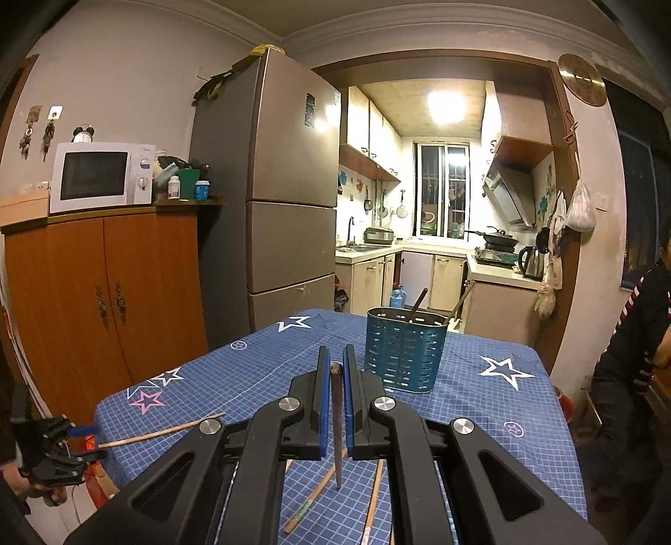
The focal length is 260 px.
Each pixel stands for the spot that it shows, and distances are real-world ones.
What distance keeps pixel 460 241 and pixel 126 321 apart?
3.51m

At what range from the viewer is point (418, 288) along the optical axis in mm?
2991

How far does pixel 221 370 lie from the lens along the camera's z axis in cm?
48.8

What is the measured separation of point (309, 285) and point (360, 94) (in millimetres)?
1881

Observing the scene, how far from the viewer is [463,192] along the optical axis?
2999 millimetres

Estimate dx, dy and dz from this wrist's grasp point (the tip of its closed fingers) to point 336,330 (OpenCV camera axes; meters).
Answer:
(0.005, 0.091, 0.608)

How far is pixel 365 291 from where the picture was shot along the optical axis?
2044 millimetres

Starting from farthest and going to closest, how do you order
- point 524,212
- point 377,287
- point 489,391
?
point 377,287, point 524,212, point 489,391

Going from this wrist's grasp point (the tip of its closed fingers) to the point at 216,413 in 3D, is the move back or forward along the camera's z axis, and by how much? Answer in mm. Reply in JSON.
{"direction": "forward", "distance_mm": 229}

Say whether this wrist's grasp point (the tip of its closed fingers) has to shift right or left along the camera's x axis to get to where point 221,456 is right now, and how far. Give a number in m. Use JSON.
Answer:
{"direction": "left", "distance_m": 0.031}

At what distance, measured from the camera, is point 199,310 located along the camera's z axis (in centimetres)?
99.9

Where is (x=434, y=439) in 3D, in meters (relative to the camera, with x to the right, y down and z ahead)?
(0.029, 0.045, 0.062)

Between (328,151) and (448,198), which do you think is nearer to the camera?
(328,151)

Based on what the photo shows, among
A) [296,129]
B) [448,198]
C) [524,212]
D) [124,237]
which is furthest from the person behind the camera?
[448,198]

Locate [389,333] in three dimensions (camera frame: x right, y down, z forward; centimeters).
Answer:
(9.8, 8.4, 44.2)

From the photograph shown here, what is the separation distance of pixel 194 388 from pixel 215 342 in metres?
0.83

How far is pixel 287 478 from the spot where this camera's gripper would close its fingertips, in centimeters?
24.4

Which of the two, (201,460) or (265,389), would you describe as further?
(265,389)

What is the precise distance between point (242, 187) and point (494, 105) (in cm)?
170.2

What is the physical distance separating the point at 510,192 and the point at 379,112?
5.266 feet

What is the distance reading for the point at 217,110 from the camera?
3.054 feet

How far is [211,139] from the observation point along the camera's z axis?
0.97 meters

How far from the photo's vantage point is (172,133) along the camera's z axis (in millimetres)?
992

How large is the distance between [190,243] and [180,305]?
253 mm

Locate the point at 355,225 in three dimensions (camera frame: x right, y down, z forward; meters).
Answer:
(0.243, -0.706, 2.956)

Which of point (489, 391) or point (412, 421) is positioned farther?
point (489, 391)

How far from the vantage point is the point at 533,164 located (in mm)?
1388
